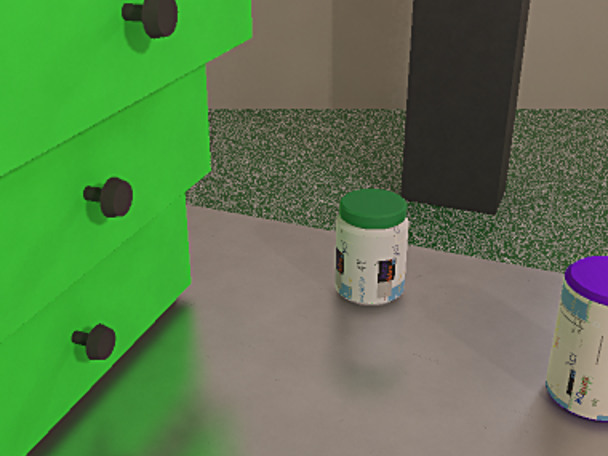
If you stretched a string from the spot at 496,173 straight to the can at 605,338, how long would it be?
Straight line: 227.8 centimeters.
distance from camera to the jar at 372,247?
The camera is 72.3 centimeters from the jar at 372,247.
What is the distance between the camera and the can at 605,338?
I'd say 57.5 centimeters.
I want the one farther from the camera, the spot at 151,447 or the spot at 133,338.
The farther one is the spot at 133,338.
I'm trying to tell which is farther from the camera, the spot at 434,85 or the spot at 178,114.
The spot at 434,85 is further away.
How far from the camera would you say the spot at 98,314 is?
The spot at 98,314 sits about 62.0 centimeters away.
